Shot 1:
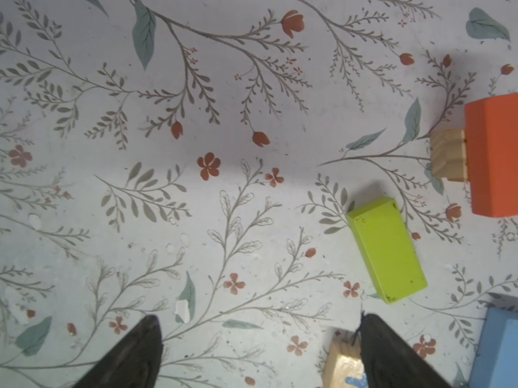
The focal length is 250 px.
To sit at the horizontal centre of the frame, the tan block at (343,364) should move left.
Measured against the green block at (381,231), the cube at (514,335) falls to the right in the image.
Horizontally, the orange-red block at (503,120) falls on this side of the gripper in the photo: right
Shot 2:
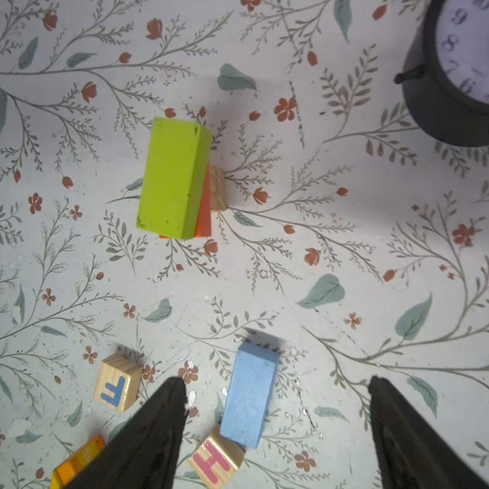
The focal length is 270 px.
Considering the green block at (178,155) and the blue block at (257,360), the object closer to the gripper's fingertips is the blue block.
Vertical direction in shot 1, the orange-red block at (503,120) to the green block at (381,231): down.
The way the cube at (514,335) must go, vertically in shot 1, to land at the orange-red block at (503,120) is up.
